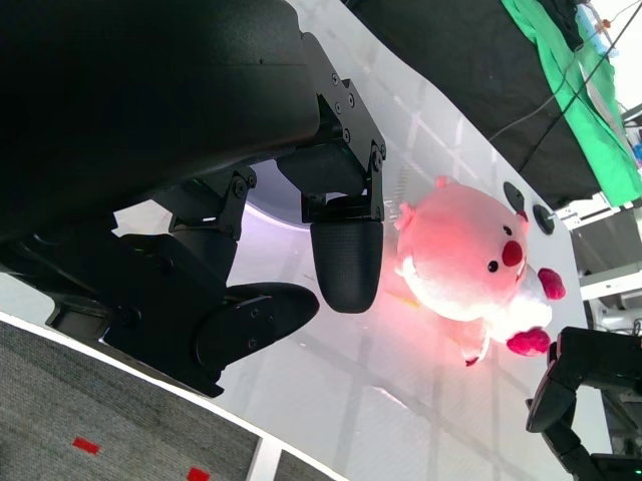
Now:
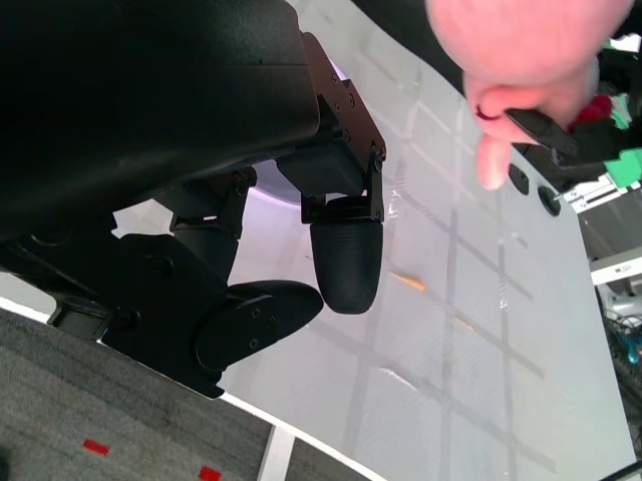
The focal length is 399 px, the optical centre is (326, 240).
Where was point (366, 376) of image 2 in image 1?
[359, 394]
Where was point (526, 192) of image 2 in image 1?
[521, 211]
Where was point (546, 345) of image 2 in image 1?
[534, 363]
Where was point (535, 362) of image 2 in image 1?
[523, 380]
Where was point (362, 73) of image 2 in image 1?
[365, 89]
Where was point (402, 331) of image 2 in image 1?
[395, 349]
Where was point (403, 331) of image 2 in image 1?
[396, 349]
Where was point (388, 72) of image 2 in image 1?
[391, 90]
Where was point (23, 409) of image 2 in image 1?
[15, 406]
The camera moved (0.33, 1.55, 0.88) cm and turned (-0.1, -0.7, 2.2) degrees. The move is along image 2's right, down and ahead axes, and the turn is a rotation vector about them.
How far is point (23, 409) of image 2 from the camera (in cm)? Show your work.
Same point in image 1: (15, 406)
Lens distortion: small
Corrected for the turn = (15, 406) rotated by (0.1, 0.7, -2.2) degrees = (29, 415)
Disparity in x = 29 - 23 = 6 px, too small to triangulate
Estimated depth: about 69.1 cm
